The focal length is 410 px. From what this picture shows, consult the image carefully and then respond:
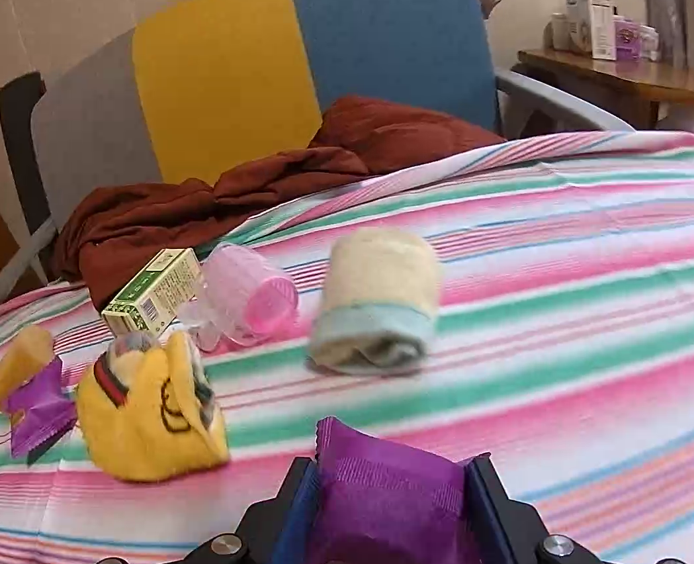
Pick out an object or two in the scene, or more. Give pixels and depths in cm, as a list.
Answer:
- purple packet (392, 504): 9.7 cm
- yellow sock (155, 418): 14.6 cm

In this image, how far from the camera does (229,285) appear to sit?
0.715ft

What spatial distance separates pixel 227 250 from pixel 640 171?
0.350 meters

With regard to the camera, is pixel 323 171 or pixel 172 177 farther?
pixel 172 177

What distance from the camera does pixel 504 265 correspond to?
22.4 cm

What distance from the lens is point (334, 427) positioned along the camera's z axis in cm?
12.6

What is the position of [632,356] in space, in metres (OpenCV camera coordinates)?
(0.130, 0.029, 0.151)

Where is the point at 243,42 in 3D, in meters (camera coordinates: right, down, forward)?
(-0.228, -0.519, 0.740)

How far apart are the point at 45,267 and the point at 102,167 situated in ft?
1.108

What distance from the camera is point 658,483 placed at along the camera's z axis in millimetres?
101

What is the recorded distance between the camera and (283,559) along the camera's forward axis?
71mm

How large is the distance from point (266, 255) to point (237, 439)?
154 millimetres

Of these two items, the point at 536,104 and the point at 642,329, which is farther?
the point at 536,104

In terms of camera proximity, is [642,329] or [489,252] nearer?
[642,329]

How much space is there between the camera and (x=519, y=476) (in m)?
0.123

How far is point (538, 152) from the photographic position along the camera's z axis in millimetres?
320

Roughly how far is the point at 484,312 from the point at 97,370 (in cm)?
18.7

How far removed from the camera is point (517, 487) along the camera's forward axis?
12.0 centimetres
